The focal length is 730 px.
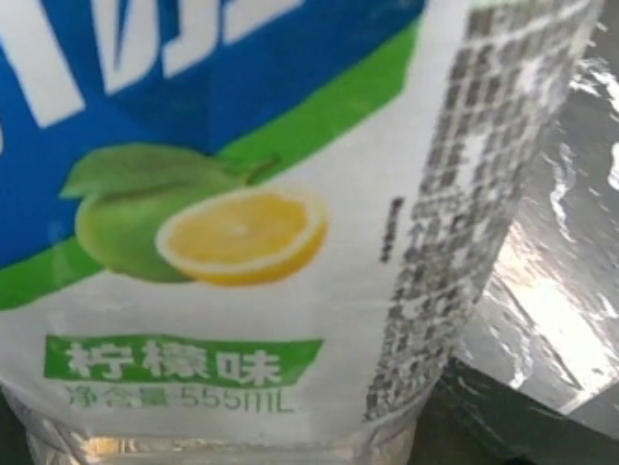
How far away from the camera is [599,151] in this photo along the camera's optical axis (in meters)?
0.336

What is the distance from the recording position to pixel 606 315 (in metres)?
0.339

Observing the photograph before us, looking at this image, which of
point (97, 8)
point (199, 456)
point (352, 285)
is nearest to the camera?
point (97, 8)

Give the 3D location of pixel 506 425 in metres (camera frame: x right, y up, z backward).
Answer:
(0.023, -0.022, -0.088)

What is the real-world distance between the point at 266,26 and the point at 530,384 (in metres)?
0.317

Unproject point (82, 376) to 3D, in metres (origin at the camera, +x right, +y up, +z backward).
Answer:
(-0.027, -0.017, -0.084)

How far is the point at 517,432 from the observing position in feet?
0.281

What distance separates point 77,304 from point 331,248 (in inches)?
1.08

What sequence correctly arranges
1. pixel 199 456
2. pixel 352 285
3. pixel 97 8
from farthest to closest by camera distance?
1. pixel 199 456
2. pixel 352 285
3. pixel 97 8

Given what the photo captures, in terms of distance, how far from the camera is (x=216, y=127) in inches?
2.42

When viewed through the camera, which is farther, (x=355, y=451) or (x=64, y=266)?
(x=355, y=451)

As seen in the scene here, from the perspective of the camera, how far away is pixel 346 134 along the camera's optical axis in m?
0.063

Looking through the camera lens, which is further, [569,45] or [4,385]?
[4,385]

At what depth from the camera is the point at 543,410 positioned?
93mm

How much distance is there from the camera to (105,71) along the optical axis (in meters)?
0.057

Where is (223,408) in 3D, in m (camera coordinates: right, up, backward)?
(-0.011, -0.022, -0.089)

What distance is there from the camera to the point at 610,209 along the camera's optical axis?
0.337m

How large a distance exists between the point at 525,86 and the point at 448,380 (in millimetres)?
51

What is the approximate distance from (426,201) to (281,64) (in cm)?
2.0

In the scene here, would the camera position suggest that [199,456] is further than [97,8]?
Yes

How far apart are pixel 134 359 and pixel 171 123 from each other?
0.033m

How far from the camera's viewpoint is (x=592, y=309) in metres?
0.340

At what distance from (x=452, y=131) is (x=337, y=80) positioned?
12mm
